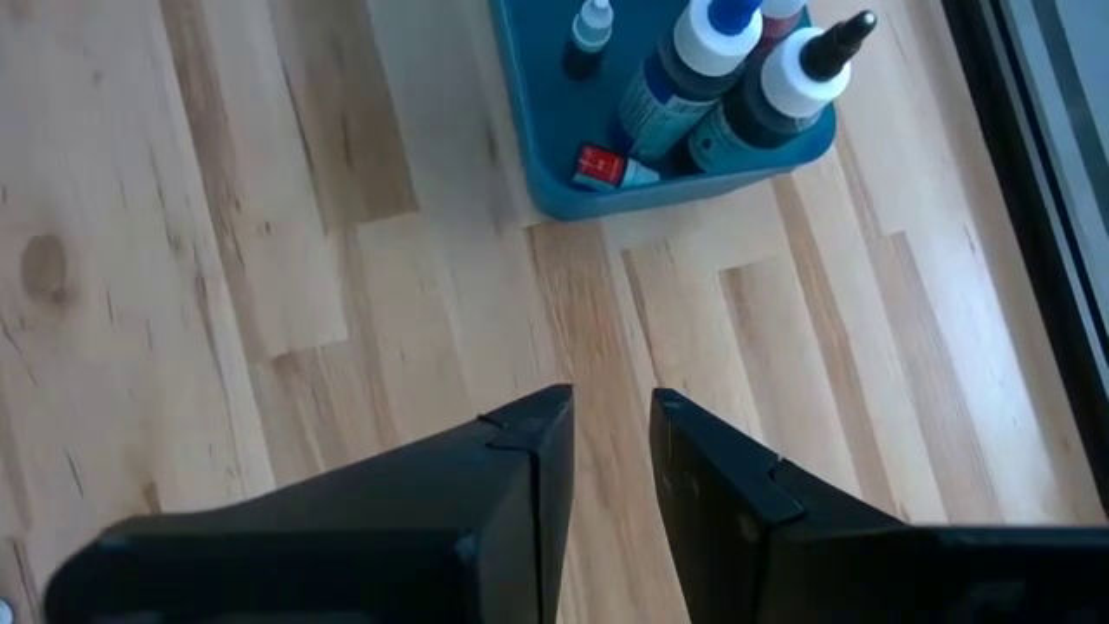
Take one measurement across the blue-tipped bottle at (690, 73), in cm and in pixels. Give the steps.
Physical size ~ 2.9 cm
Endpoints: (658, 49), (720, 96)
Size in pixels = sqrt((720 - 658)**2 + (96 - 49)**2) = 78 px
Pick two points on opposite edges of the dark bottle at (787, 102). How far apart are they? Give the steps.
Physical size ~ 3.0 cm
Endpoints: (756, 65), (808, 127)
Size in pixels = sqrt((808 - 756)**2 + (127 - 65)**2) = 81 px
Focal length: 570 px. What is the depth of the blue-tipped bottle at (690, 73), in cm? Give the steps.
Distance from the camera = focal length * physical size / size in pixels = 570 * 2.9 / 78 = 21.2 cm
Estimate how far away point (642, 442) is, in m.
0.267
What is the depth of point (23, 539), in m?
0.220
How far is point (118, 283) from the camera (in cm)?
23.5
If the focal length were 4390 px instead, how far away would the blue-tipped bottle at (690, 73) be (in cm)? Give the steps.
Distance from the camera = focal length * physical size / size in pixels = 4390 * 2.9 / 78 = 163.2 cm
